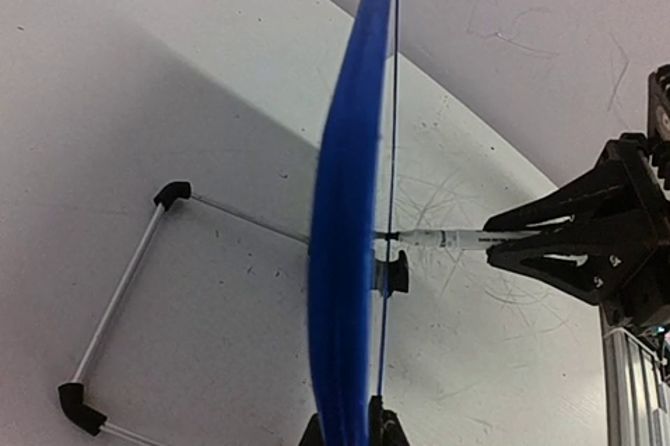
1. Relative to the marker at <446, 238>, is steering to the left a move toward or away from it?
(A) away from
(B) toward
A
2. To centre the marker at <446, 238>, which direction would be counterproductive to pan, right or left?
(A) right
(B) left
B
